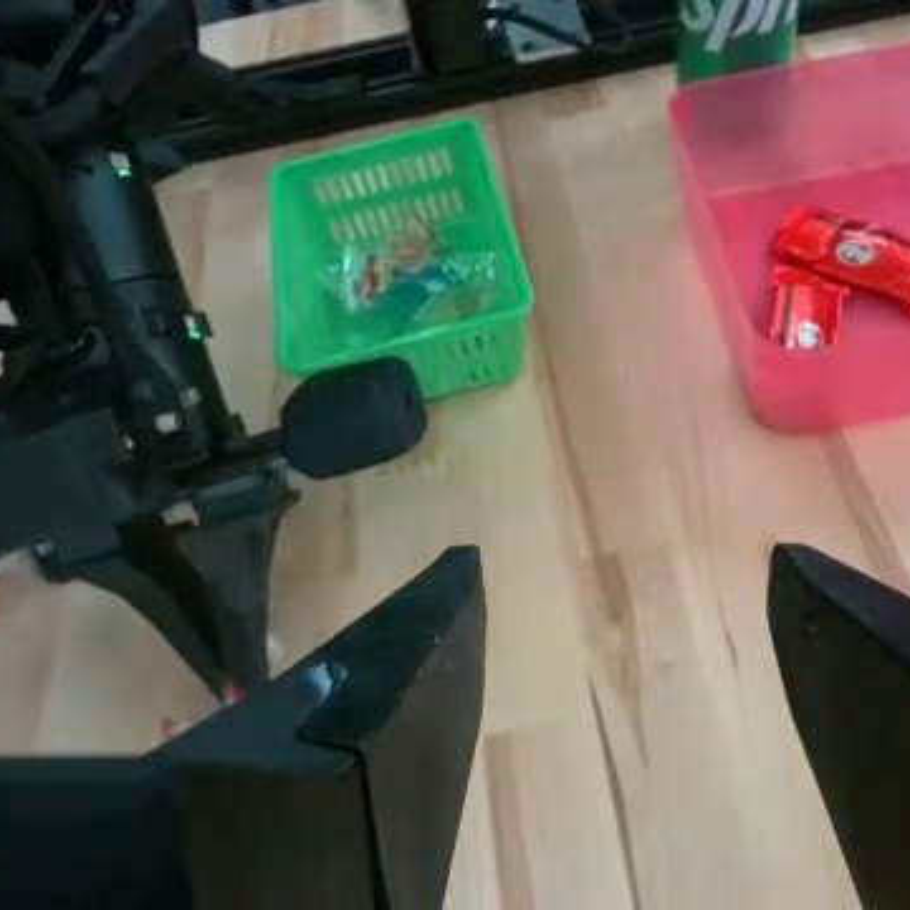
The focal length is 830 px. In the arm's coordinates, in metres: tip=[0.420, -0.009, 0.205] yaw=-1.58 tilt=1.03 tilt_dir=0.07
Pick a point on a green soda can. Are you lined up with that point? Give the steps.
Green soda can: pixel (741, 46)
Where the gripper would land, going straight down: (693, 889)
Gap right in the image ≈ 0.063 m
Gap up in the image ≈ 0.375 m
Image right, in the arm's axes = (cos(yaw), sin(yaw)) = (cos(-1.58), sin(-1.58)) = (-0.009, -1.000)
Image up, in the arm's axes = (-sin(yaw), cos(yaw)) = (1.000, -0.009)
Move = gap right × image right + gap up × image up = 0.063 × (-0.009, -1.000) + 0.375 × (1.000, -0.009) = (0.374, -0.066) m
Goal = tip + move = (0.420, -0.009) + (0.374, -0.066) = (0.794, -0.075) m
Length of the move = √(0.374² + (-0.066)²) = 0.380 m
Lined up (within 0.02 m)? 0.380 ≥ 0.02, so no
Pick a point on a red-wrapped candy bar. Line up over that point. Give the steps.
Red-wrapped candy bar: pixel (848, 251)
Where the gripper would land, going straight down: (693, 889)
Gap right in the image ≈ 0.101 m
Gap up in the image ≈ 0.271 m
Image right, in the arm's axes = (cos(yaw), sin(yaw)) = (cos(-1.58), sin(-1.58)) = (-0.009, -1.000)
Image up, in the arm's axes = (-sin(yaw), cos(yaw)) = (1.000, -0.009)
Move = gap right × image right + gap up × image up = 0.101 × (-0.009, -1.000) + 0.271 × (1.000, -0.009) = (0.270, -0.103) m
Goal = tip + move = (0.420, -0.009) + (0.270, -0.103) = (0.690, -0.112) m
Length of the move = √(0.270² + (-0.103)²) = 0.289 m
Lined up before moving (within 0.02 m)? 0.289 ≥ 0.02, so no
